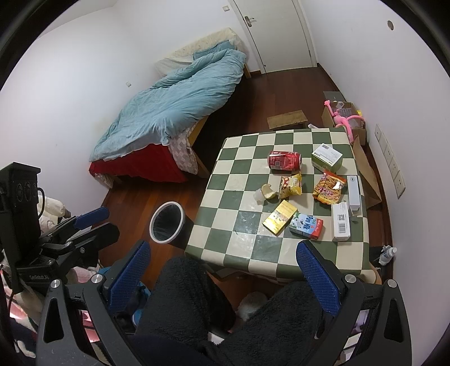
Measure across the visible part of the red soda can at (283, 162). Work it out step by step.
True size ≈ 6.3 cm
Edge pixels: (283, 170), (284, 151)
Apparent size = sqrt((284 - 283)^2 + (170 - 151)^2) = 19 px
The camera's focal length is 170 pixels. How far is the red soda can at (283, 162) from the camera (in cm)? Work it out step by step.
Distance = focal length * true size / apparent size = 170 * 6.3 / 19 = 56.4 cm
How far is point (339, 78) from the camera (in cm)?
115.8
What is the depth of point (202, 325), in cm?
36.9
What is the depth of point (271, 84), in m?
1.97
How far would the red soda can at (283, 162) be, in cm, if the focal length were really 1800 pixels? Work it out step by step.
Distance = focal length * true size / apparent size = 1800 * 6.3 / 19 = 596.8 cm
